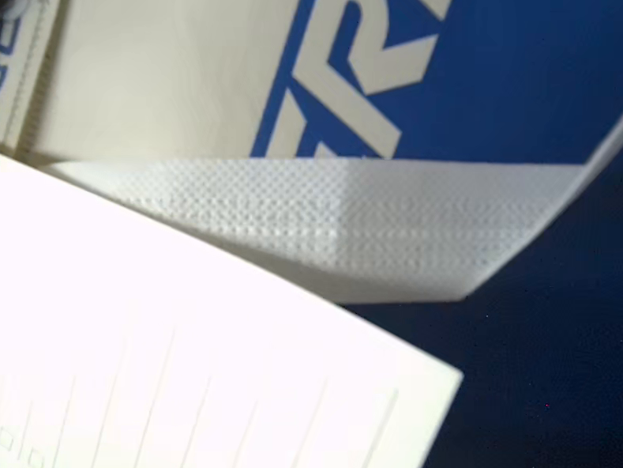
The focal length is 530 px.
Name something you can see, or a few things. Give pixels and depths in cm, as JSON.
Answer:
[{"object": "receipt", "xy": [152, 392], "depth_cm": 9.6}]

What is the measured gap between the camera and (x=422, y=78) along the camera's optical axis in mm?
101

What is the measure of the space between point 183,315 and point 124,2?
0.190 ft

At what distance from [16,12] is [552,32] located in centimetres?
10.1

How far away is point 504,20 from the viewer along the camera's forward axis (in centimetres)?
10.2

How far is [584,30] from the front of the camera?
102 mm

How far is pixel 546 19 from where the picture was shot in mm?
102

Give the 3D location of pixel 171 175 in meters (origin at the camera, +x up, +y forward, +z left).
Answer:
(0.010, 0.099, 0.027)

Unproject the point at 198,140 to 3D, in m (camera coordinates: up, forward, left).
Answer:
(0.017, 0.101, 0.022)

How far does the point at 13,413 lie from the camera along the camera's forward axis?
10.7cm

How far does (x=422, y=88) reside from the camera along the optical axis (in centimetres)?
10.1

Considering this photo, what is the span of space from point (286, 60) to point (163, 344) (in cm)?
5.3

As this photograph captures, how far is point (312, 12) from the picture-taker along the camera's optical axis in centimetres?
9.7

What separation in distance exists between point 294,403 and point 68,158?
6.6 centimetres

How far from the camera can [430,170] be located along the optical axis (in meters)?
0.102
